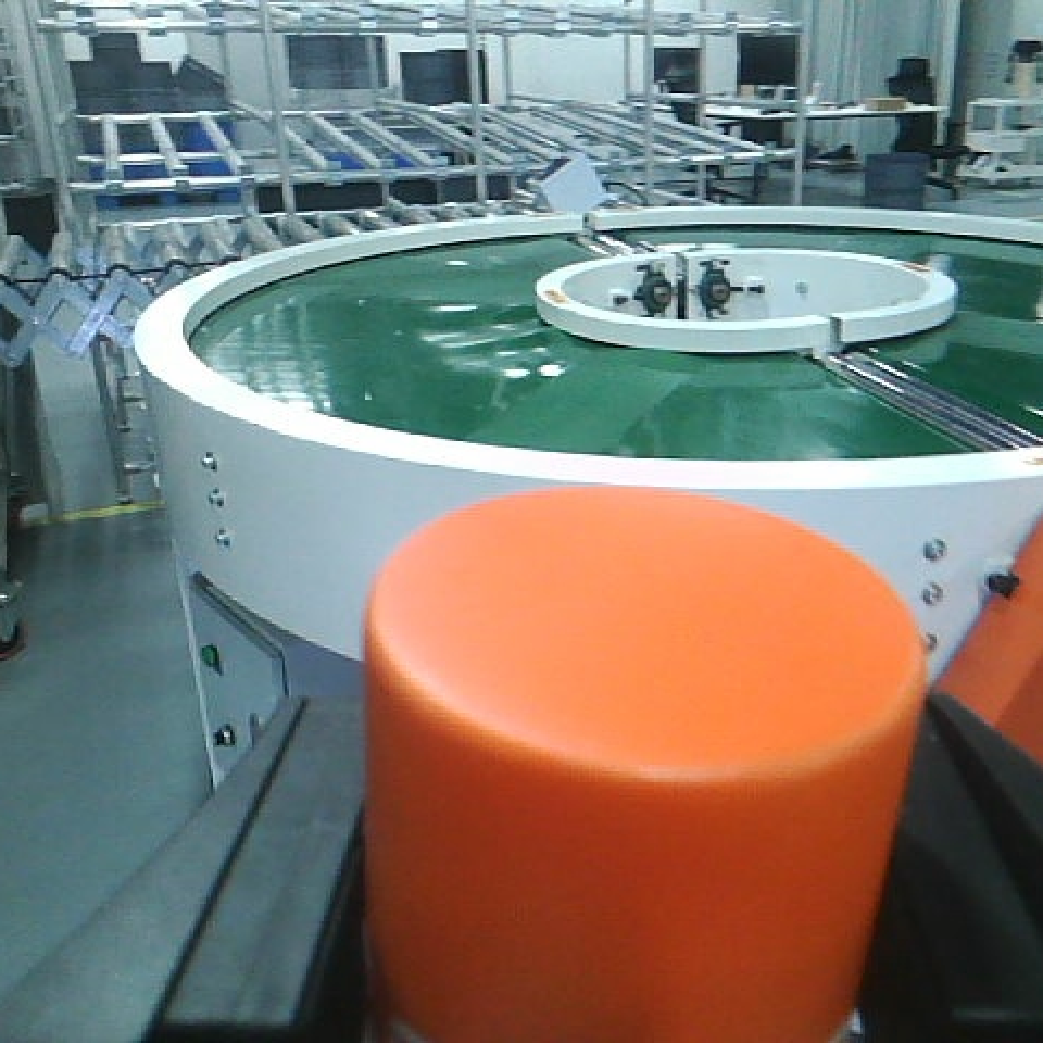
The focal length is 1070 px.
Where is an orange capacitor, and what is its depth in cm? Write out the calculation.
Position in the image: (646, 696)
Edges: (368, 765), (907, 765)
Size in pixels = 907 - 368 = 539 px
Actual size ~ 4.3 cm
Distance = focal length * actual size / size in pixels = 1070 * 4.3 / 539 = 8.5 cm
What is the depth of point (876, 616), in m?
0.09
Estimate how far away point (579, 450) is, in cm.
105.8
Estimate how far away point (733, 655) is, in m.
0.09
